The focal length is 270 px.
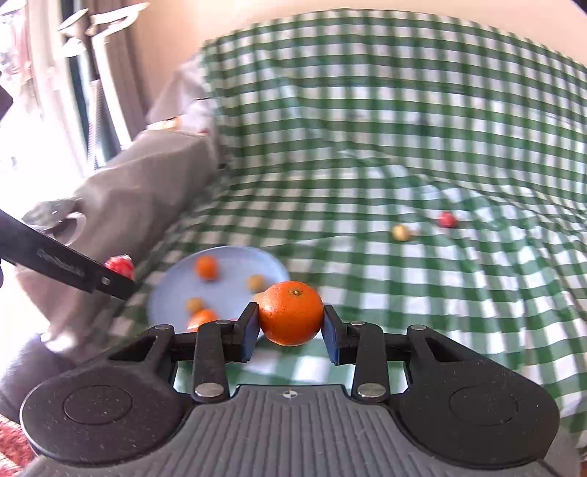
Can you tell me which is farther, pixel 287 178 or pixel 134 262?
pixel 287 178

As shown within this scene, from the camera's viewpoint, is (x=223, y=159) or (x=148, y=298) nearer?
(x=148, y=298)

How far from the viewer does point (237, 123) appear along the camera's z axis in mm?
664

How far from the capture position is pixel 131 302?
365 millimetres

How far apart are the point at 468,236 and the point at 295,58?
56.1 cm

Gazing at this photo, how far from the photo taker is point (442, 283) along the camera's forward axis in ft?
1.177

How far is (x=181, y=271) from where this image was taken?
40.2cm

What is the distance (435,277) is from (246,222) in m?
0.351

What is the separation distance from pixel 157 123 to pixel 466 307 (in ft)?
2.705

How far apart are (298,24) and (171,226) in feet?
1.912

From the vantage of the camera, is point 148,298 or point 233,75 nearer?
point 148,298

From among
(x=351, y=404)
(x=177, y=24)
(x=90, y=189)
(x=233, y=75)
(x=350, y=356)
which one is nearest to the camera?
(x=351, y=404)

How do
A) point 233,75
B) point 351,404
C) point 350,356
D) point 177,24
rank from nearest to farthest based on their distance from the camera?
point 351,404 < point 350,356 < point 233,75 < point 177,24

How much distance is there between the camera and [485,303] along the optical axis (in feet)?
1.032

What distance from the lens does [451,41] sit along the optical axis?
43.8cm

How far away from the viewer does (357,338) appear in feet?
0.313

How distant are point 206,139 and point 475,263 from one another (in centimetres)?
59.6

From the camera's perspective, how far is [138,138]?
0.529 m

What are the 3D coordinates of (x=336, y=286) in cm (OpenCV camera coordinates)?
(6.3, 5.8, 38.1)

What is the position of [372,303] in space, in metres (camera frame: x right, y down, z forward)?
(0.108, 0.077, 0.351)

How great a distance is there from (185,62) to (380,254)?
0.750m

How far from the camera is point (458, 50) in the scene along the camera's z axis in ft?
1.452

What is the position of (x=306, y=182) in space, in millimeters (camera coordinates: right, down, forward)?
(32, -144, 612)
